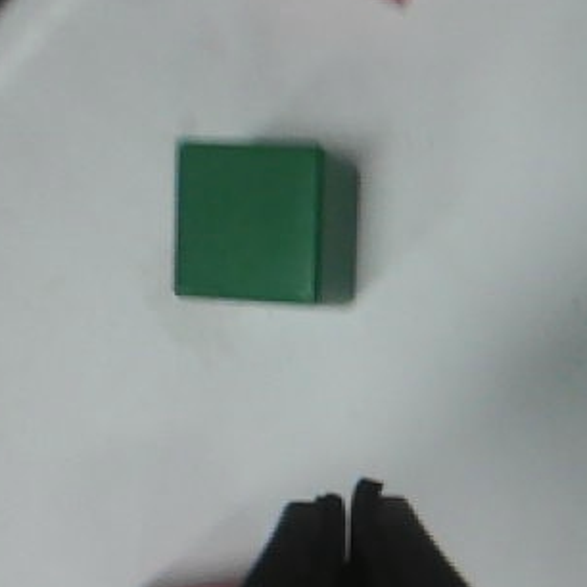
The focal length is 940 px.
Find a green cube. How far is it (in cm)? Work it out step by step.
Pixel: (267, 213)
Opposite edges: (178, 219), (356, 224)
Size in pixels = sqrt((356 - 178)^2 + (224 - 219)^2) = 178 px
Actual size: about 5.9 cm
Distance from the camera = focal length * actual size / size in pixels = 940 * 5.9 / 178 = 31.2 cm
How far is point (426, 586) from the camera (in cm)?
9.5
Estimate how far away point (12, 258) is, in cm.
37.1
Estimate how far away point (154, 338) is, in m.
0.356
